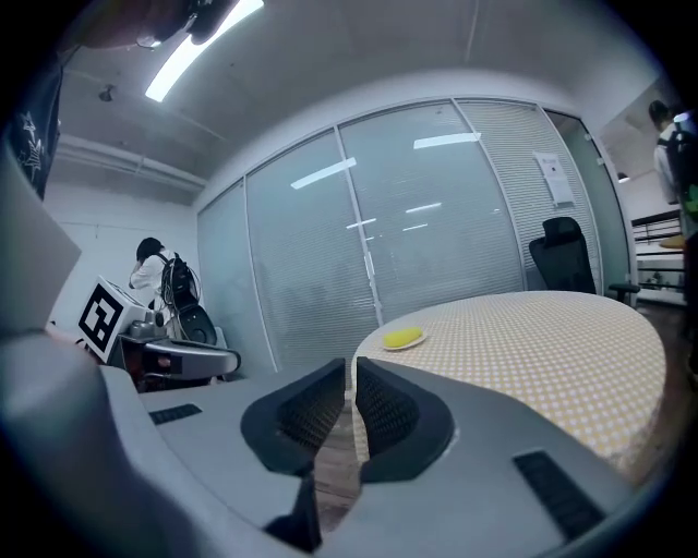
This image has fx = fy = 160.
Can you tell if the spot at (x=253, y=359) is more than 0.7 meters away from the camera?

yes

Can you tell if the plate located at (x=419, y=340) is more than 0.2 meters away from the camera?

yes

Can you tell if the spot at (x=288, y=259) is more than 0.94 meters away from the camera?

yes

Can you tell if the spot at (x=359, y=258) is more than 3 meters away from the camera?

no

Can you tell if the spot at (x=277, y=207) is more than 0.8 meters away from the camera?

yes

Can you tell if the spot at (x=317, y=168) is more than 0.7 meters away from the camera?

yes

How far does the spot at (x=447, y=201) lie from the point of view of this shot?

Approximately 0.98 meters.

